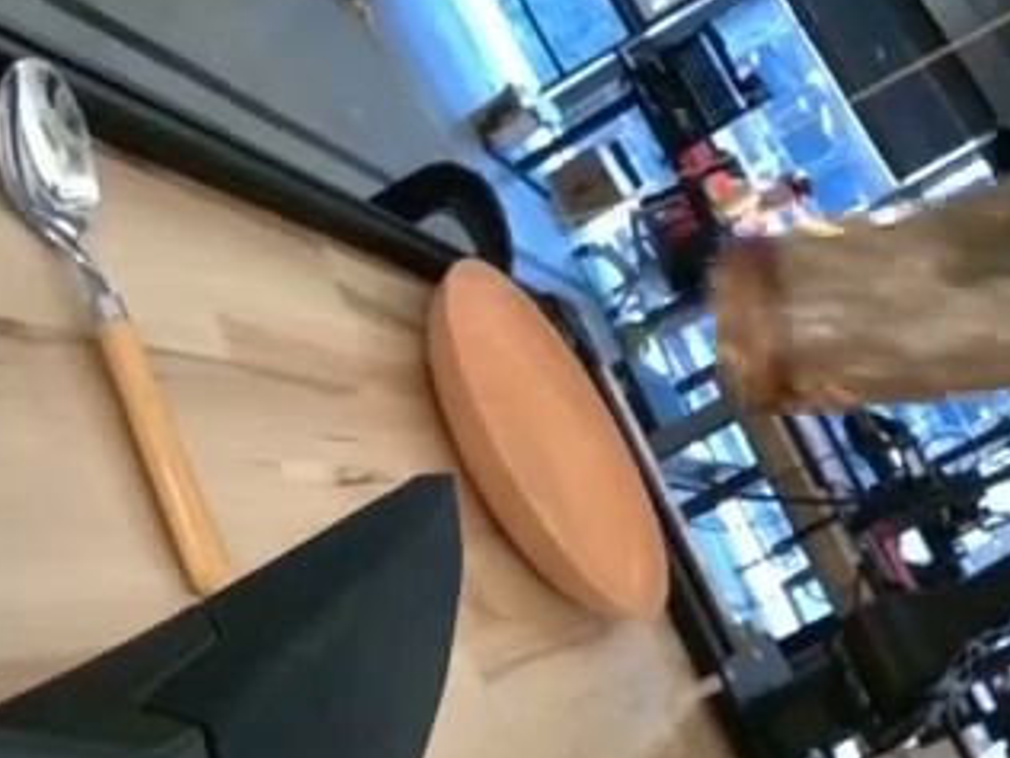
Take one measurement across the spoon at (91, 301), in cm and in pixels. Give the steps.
Physical size ≈ 16.7 cm
Edges: (15, 65), (169, 539)
Apparent size = √((169 - 15)² + (539 - 65)²) = 498 px
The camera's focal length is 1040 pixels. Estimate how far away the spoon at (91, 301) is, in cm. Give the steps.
Depth = focal length × physical size / apparent size = 1040 × 16.7 / 498 = 34.9 cm
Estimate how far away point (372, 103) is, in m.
3.769
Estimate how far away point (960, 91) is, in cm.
452.7
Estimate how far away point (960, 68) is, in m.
4.538
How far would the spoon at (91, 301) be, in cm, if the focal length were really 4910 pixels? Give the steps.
Depth = focal length × physical size / apparent size = 4910 × 16.7 / 498 = 164.7 cm
